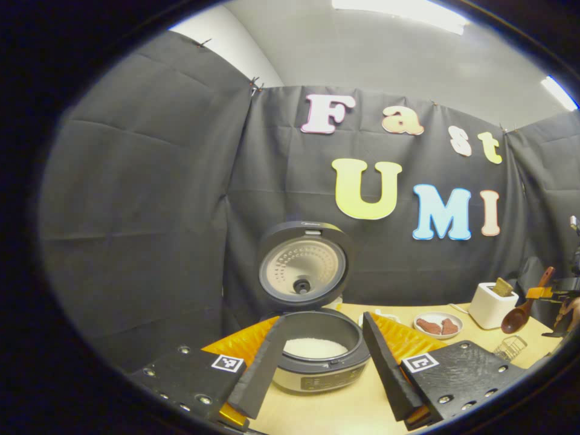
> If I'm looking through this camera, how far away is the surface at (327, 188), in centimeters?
Relative to the camera, the surface at (327, 188) sits at a depth of 93.2 cm.
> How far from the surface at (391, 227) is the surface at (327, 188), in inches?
The 3D distance between the surface at (327, 188) and the surface at (391, 227) comes to 15.2 in.
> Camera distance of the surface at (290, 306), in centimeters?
Looking through the camera, the surface at (290, 306) is about 47.5 cm away.
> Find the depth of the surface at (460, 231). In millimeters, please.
From where the picture was taken, the surface at (460, 231) is about 699 mm away.
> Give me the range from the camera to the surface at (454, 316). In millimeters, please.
Measured from the camera, the surface at (454, 316) is 487 mm away.
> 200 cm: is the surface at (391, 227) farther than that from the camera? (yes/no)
no
